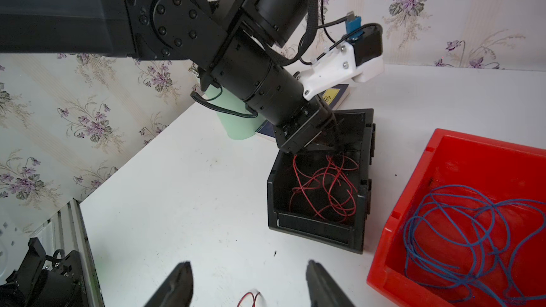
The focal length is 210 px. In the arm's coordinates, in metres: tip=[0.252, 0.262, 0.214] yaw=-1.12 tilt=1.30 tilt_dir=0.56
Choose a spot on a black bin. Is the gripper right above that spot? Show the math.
Black bin: pixel (298, 222)
Going straight down, the gripper lands: below the picture
Error right in the picture ≈ 0.009 m
Error up in the picture ≈ 0.111 m
Picture right, in the arm's axes = (cos(yaw), sin(yaw)) = (cos(-1.12), sin(-1.12)) = (0.436, -0.900)
Picture up, in the arm's axes = (-sin(yaw), cos(yaw)) = (0.900, 0.436)
Move = error right × picture right + error up × picture up = 0.009 × (0.436, -0.900) + 0.111 × (0.900, 0.436) = (0.104, 0.040) m
Goal = tip + move = (0.252, 0.262) + (0.104, 0.040) = (0.356, 0.302) m
Distance to move = √(0.104² + 0.040²) = 0.111 m
Lined up (within 0.02 m)? 0.111 ≥ 0.02, so no
